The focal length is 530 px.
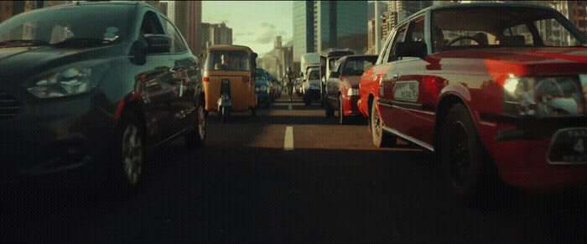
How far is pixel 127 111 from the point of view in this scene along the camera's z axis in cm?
406

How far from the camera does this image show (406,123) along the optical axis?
516cm

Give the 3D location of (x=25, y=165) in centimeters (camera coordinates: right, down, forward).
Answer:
(-166, 27, 327)

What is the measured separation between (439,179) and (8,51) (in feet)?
12.2

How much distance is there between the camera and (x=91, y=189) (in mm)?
4363

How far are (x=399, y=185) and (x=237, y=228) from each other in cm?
182

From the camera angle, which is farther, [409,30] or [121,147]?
[409,30]

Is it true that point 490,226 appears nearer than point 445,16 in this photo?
Yes

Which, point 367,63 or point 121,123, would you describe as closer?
point 121,123

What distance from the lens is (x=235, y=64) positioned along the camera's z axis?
13500 mm

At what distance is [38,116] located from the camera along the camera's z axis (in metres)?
3.30

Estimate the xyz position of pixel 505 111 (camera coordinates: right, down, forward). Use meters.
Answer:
(1.21, -0.06, 3.02)

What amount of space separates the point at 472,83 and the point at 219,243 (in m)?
1.88

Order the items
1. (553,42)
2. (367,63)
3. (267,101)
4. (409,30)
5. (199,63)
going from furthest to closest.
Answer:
(267,101) > (367,63) > (199,63) > (409,30) > (553,42)

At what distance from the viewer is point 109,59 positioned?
393 cm

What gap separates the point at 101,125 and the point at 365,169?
270cm

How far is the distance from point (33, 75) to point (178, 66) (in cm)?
222

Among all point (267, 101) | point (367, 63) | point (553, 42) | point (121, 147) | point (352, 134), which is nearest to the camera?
point (121, 147)

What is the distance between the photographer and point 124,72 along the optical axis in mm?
4027

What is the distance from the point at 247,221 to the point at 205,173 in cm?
186

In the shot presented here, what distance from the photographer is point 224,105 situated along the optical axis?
12336 mm

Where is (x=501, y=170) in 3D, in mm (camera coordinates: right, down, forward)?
(1225, 287, 3111)

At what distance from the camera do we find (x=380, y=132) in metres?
6.87
